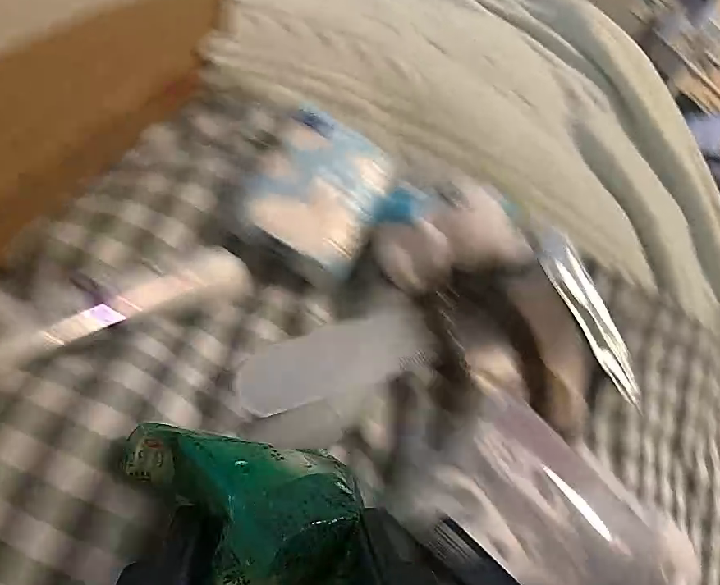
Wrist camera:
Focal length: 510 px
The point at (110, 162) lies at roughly 19.6 centimeters from the camera.
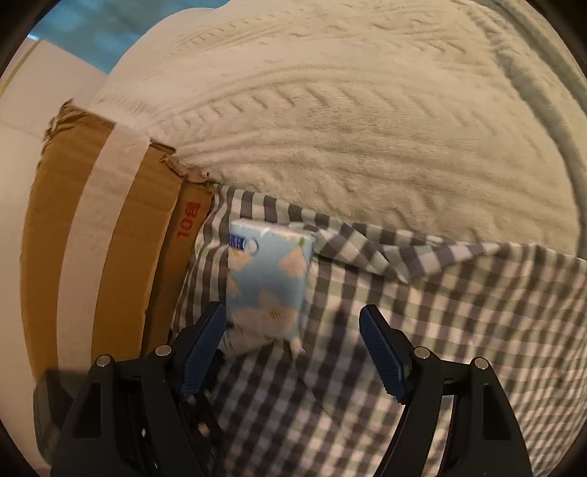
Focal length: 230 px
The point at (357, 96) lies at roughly 11.8 centimeters from the camera.
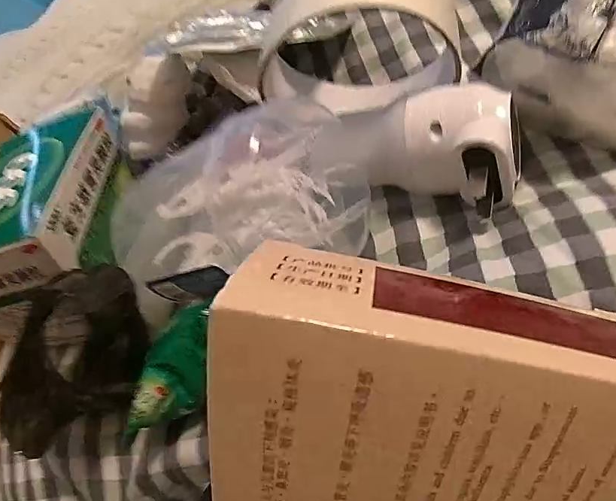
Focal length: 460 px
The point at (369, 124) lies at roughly 15.7 centimeters from the camera.
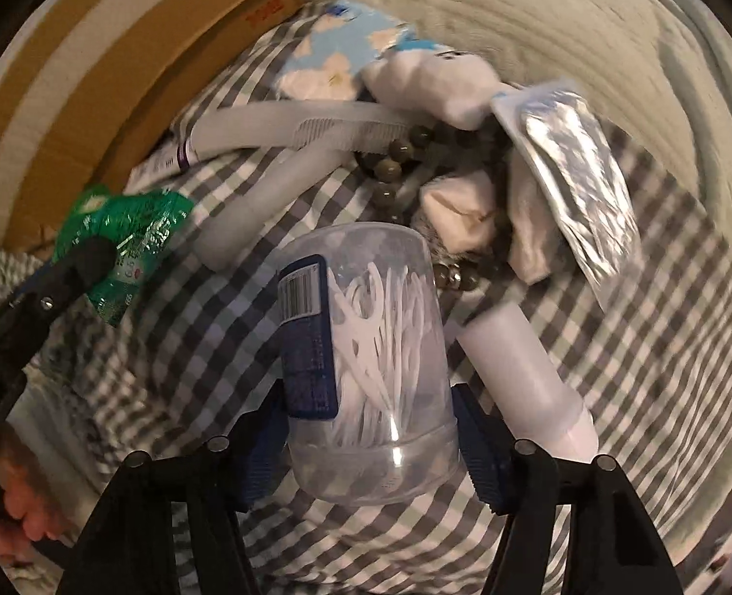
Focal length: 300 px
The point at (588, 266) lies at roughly 9.2 centimeters from the camera.
